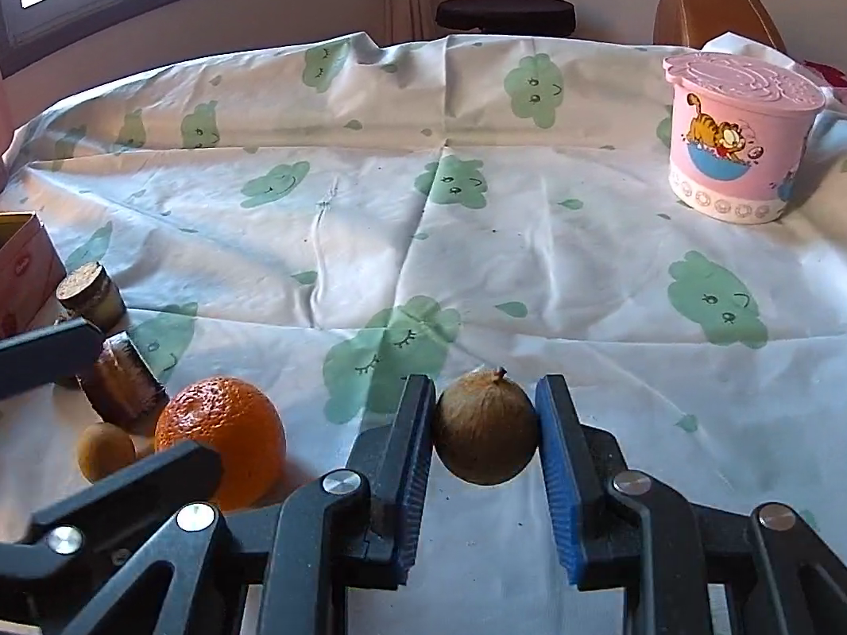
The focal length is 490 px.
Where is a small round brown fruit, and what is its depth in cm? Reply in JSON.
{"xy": [485, 430], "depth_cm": 10.3}
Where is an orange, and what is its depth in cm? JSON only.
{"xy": [221, 412], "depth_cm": 12.9}
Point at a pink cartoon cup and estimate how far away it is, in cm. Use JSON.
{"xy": [742, 114], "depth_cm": 22.5}
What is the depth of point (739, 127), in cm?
22.9
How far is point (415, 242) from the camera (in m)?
0.24
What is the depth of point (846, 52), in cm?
167.6
